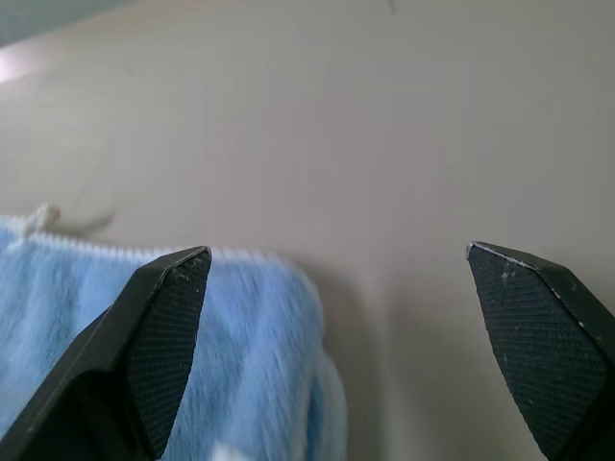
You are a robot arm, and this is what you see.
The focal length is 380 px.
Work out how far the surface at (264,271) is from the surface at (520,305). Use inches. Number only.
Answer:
3.3
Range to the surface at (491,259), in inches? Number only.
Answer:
3.6
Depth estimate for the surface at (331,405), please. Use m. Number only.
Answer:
0.120
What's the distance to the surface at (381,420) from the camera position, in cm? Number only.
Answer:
12.0
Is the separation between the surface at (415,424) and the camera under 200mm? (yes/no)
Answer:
Yes
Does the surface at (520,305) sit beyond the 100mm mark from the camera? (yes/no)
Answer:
No
